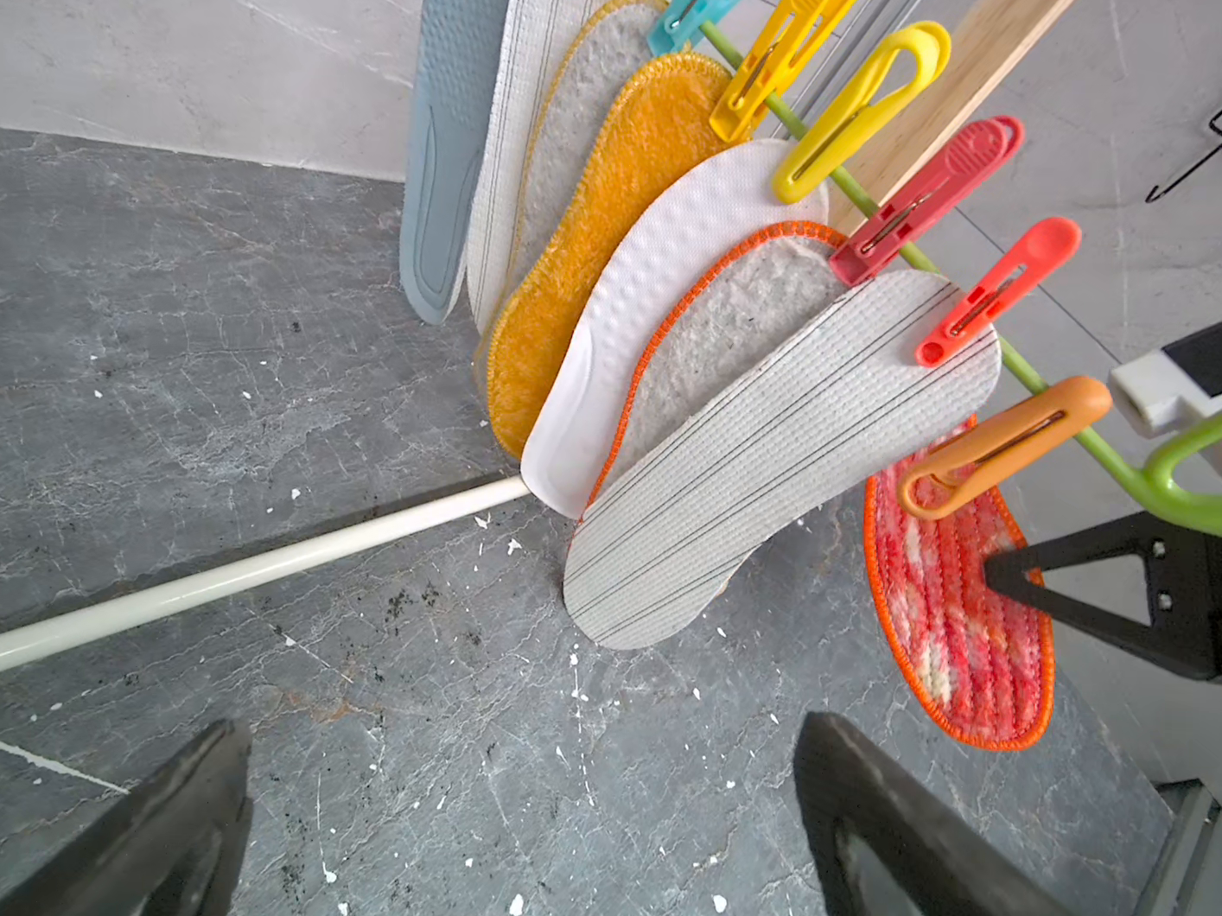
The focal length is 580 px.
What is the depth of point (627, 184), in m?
0.244
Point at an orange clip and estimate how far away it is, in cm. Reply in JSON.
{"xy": [970, 464], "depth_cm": 18.4}
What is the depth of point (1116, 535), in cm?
25.9
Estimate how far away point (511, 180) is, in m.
0.314
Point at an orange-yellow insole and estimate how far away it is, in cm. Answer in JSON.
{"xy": [658, 136], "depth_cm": 22.9}
